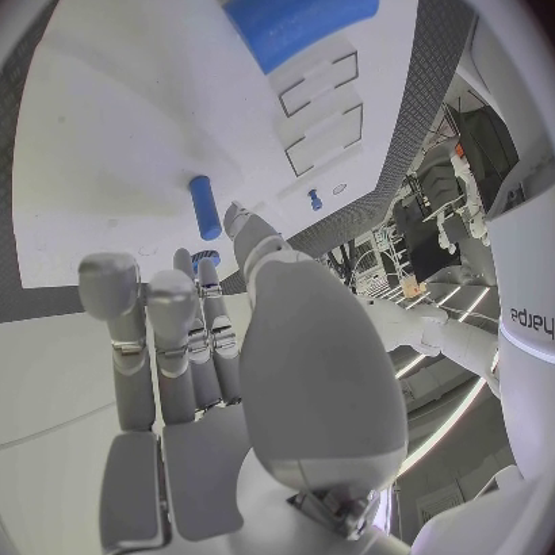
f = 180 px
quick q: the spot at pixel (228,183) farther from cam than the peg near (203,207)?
Yes.
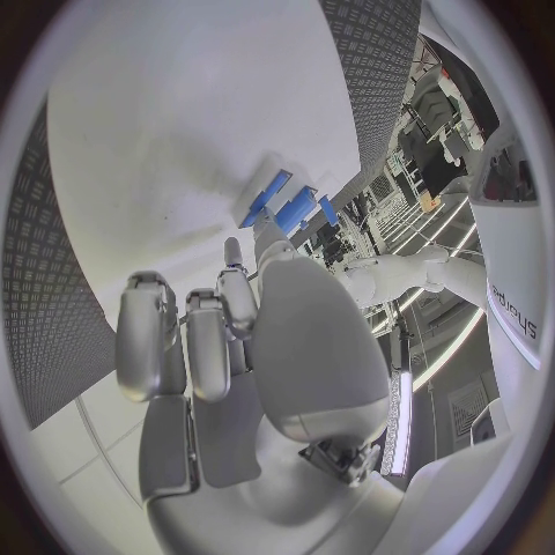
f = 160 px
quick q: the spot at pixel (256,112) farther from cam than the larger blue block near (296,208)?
No.
